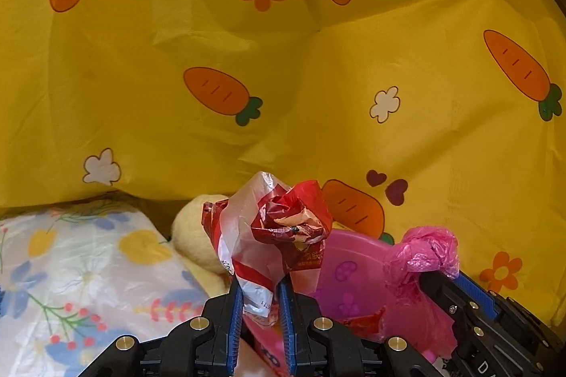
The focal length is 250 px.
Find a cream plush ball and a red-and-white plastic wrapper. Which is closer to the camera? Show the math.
Cream plush ball: pixel (189, 238), depth ≈ 38.7 cm
Red-and-white plastic wrapper: pixel (269, 231), depth ≈ 9.8 cm
Comparison: 9.8 < 38.7
Closer to the camera: red-and-white plastic wrapper
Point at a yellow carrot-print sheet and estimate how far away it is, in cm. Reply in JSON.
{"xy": [428, 90], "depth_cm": 28.3}
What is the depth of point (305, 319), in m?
0.082
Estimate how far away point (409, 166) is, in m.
0.352
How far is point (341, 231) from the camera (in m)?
0.346
